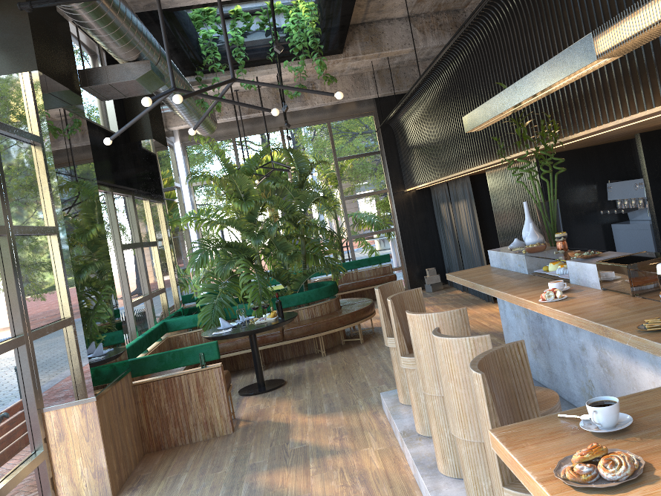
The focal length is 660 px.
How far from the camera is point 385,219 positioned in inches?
536

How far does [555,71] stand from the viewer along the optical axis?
3762 mm

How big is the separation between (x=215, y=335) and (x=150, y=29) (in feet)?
10.9

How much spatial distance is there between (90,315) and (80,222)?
754 millimetres

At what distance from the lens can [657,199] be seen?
20.5ft

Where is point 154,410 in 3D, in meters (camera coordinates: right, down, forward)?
(-1.56, 1.45, 6.29)

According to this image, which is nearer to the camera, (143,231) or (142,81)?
(142,81)

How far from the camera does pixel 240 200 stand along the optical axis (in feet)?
30.9

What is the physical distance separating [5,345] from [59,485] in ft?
3.89

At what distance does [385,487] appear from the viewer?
14.3 feet

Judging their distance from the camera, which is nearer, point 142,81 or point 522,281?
point 522,281

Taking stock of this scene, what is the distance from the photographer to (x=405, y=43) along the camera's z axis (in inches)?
365

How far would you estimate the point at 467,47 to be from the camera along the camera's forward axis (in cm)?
718

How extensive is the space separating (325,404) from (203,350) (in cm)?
129

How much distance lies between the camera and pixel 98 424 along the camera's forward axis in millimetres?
5268

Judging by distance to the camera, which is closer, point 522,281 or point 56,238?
point 522,281

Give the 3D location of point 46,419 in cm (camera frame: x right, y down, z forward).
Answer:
(-207, 124, 525)

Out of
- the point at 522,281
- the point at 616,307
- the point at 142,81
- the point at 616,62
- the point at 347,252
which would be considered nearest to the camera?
the point at 616,307

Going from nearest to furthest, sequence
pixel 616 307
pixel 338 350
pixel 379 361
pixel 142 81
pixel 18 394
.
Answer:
pixel 616 307 → pixel 18 394 → pixel 142 81 → pixel 379 361 → pixel 338 350

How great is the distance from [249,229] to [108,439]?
15.4 ft

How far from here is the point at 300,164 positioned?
32.6ft

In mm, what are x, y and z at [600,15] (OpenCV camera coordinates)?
(1854, -1596, 4271)

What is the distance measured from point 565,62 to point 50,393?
14.2 ft
